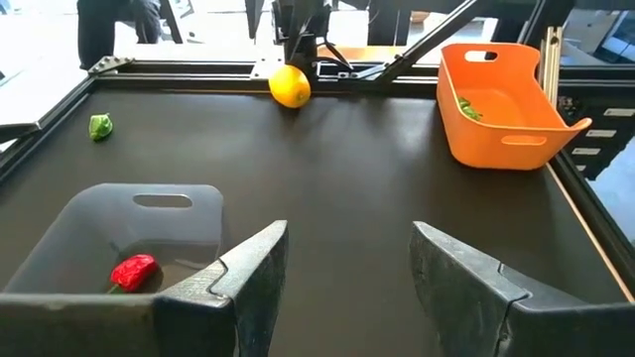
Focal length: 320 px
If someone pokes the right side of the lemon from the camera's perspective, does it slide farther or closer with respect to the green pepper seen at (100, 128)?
closer
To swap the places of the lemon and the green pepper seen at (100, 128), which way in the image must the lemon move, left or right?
left
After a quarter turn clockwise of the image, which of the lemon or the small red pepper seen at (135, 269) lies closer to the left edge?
the small red pepper
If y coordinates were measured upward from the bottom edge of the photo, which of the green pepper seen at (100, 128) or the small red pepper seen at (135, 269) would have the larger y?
the green pepper
